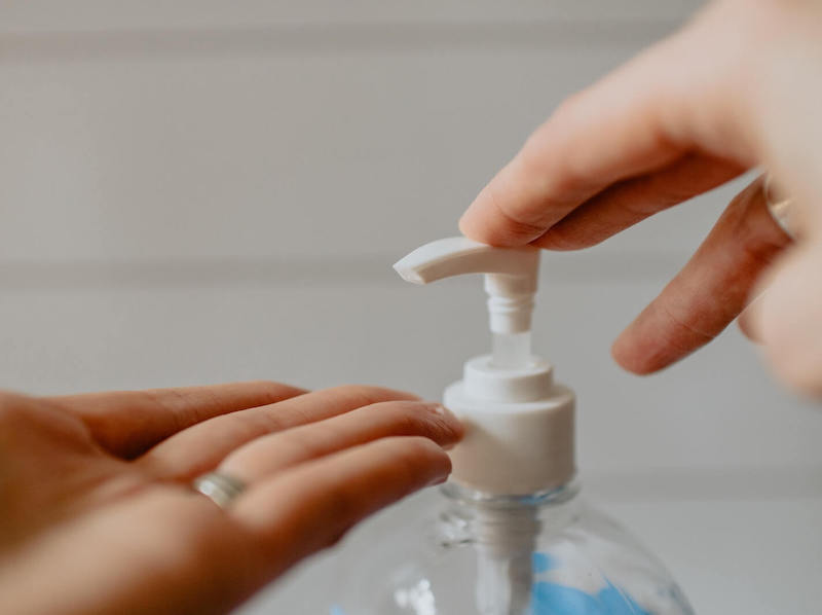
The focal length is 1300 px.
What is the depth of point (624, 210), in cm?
27.8
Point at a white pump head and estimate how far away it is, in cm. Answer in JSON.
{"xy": [502, 377], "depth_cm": 29.6}
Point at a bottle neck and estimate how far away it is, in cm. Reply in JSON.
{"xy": [509, 516], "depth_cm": 31.0}
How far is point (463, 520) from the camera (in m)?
0.319
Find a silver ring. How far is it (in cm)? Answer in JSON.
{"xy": [778, 206], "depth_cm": 28.1}
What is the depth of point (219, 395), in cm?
29.3
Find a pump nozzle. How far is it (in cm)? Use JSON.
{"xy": [497, 286], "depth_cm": 29.3}
